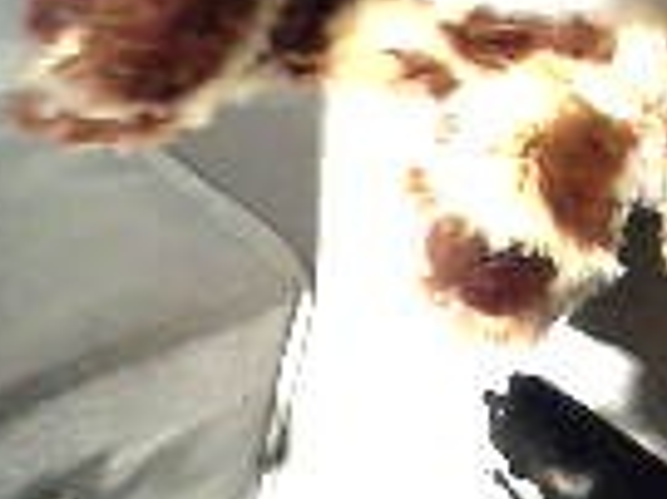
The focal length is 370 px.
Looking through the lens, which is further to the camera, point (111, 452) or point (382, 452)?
point (382, 452)

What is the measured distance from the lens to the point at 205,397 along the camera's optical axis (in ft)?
0.33

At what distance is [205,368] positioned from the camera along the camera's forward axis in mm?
95

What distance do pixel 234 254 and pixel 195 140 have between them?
2.79 inches

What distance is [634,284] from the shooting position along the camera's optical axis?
59mm

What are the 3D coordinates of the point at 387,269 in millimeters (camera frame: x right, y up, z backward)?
(14, -5, -101)

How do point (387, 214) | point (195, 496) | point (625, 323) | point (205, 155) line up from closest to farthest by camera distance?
point (625, 323) → point (387, 214) → point (195, 496) → point (205, 155)

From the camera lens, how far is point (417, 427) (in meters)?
0.10

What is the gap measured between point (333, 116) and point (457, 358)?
2.93 inches

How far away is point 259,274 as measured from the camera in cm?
10.9

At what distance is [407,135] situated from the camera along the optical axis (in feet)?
0.30

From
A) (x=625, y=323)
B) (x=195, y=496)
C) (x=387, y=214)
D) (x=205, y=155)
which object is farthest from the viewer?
(x=205, y=155)

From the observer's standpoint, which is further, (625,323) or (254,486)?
(254,486)

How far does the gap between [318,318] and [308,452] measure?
0.214ft

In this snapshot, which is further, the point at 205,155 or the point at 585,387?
the point at 205,155

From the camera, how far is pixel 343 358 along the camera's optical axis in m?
0.12

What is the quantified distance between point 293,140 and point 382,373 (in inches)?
2.99

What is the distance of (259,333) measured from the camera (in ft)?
0.35

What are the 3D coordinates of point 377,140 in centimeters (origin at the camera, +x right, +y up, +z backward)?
(1.1, 2.8, -9.7)

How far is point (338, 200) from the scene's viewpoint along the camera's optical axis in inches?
4.28

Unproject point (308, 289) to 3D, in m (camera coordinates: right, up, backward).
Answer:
(-0.008, -0.012, -0.119)

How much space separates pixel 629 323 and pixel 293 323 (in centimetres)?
9.8

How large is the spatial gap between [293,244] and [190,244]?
0.03 meters
